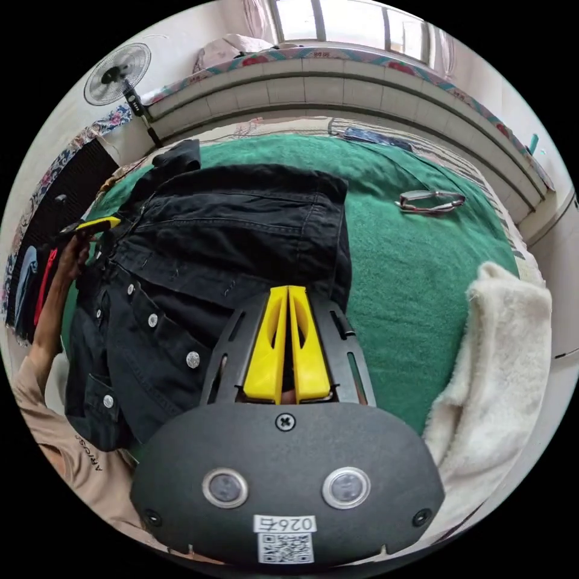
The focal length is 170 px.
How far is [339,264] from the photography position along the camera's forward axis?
0.17m

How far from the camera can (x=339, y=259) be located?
174 millimetres

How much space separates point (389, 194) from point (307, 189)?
147 mm

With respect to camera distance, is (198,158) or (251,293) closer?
(251,293)

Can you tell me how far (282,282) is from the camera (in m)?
0.18

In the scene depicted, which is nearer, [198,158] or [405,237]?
[405,237]

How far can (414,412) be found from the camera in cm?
13.2

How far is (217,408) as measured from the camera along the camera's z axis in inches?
1.82

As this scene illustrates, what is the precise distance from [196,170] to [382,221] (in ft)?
1.12

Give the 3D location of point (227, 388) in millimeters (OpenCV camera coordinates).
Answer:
(-25, 39, 58)

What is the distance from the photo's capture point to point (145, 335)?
189 mm

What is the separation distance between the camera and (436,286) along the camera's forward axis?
171mm

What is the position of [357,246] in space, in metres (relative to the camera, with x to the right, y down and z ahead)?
(0.085, -0.057, 0.201)

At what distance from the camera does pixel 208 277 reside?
192 mm

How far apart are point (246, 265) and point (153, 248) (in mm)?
200

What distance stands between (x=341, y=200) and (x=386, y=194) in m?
0.10

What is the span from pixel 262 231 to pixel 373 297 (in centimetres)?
14.9

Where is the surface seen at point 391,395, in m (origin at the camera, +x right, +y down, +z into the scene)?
(0.111, 0.114, 0.144)

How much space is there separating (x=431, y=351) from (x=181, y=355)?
29.8 centimetres

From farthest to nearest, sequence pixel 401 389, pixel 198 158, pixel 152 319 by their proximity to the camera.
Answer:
pixel 198 158, pixel 152 319, pixel 401 389

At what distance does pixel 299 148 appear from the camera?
0.27 metres

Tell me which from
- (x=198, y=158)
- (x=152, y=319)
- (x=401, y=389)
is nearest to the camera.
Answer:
(x=401, y=389)
